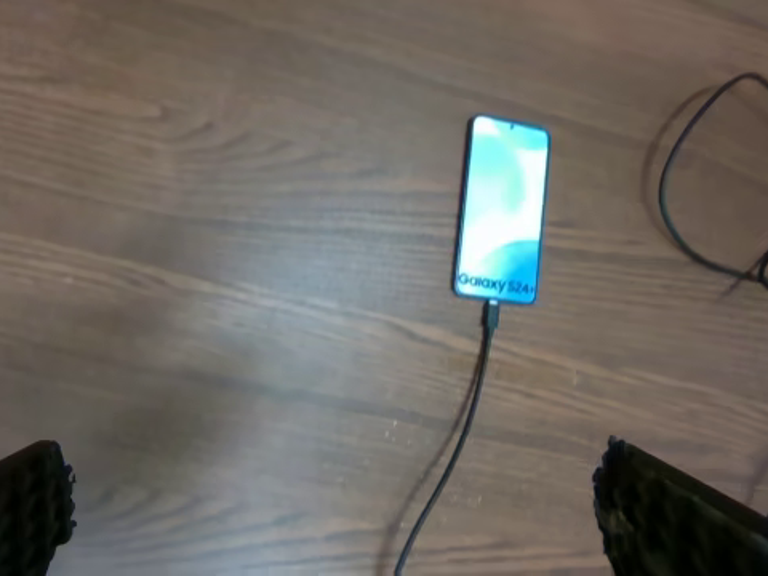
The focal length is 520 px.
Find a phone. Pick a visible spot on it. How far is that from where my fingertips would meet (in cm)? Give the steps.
Where the fingertips would meet: at (314, 472), depth ~ 9.5 cm
Phone: at (501, 221), depth ~ 44.3 cm
Forward = object depth - fingertip depth = 44.3 - 9.5 = 34.8 cm
Right of the fingertips ~ 15.6 cm
Down from the fingertips ~ -9.1 cm
Distance = sqrt(forward**2 + right**2 + down**2) = sqrt(34.8**2 + 15.6**2 + (-9.1)**2) = 39.2 cm
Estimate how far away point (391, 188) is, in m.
0.43
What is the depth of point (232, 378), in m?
0.40
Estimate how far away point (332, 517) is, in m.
0.41
